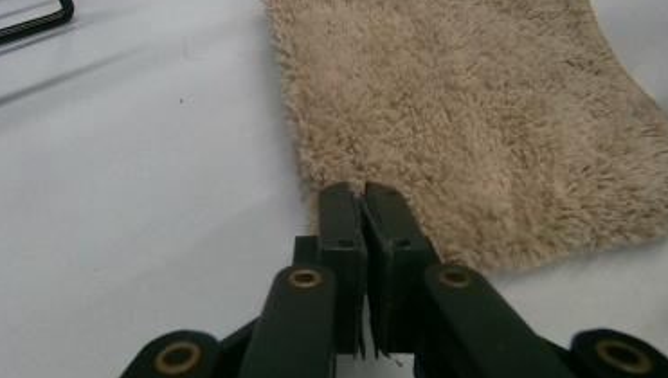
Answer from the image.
| towel in frame | YES |
